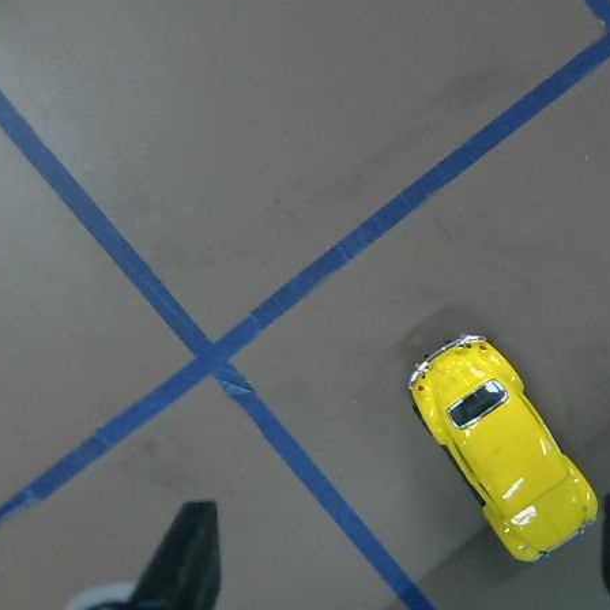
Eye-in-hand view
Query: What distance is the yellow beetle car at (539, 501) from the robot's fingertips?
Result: 13.8 centimeters.
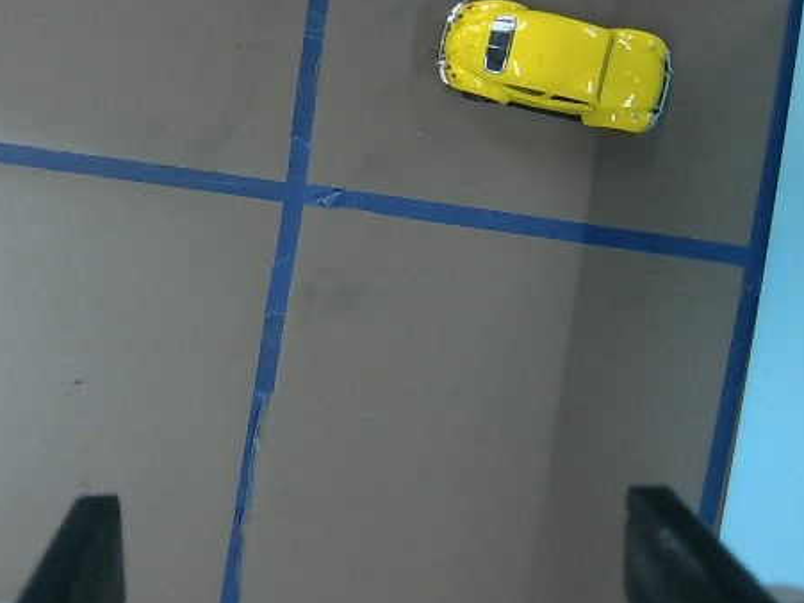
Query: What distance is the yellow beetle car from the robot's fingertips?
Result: 26.9 centimeters.
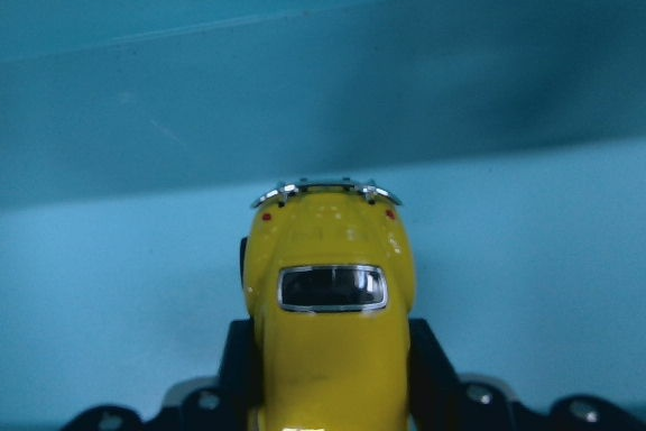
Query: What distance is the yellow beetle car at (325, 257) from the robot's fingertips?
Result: 4.3 centimeters.
